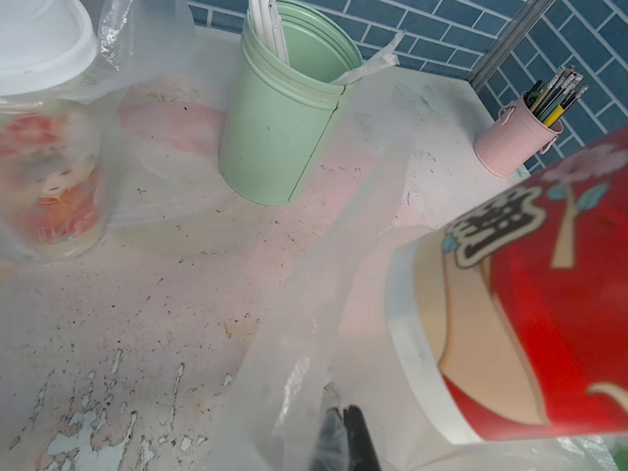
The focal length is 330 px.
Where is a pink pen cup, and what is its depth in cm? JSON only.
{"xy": [517, 136], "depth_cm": 58.2}
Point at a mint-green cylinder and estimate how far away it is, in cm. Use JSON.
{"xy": [286, 102], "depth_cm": 27.4}
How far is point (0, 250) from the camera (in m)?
0.228
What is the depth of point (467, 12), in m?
0.679
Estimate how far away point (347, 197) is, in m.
0.429
